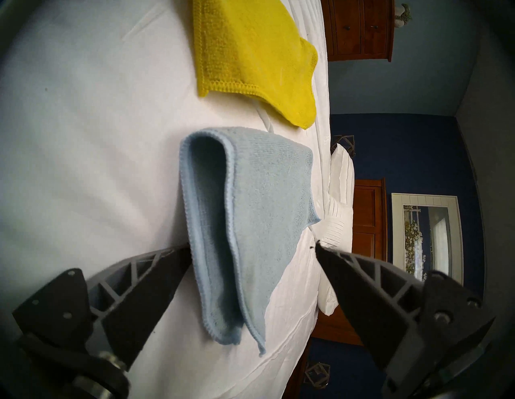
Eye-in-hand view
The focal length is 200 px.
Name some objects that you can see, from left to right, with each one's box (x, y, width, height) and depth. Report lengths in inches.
1. yellow cloth: [193, 0, 125, 129], 5.3 in
2. wooden dresser: [282, 179, 105, 220], 69.4 in
3. white pillow: [311, 144, 44, 172], 44.7 in
4. wooden dresser: [321, 0, 74, 62], 49.7 in
5. framed picture: [392, 193, 71, 91], 64.5 in

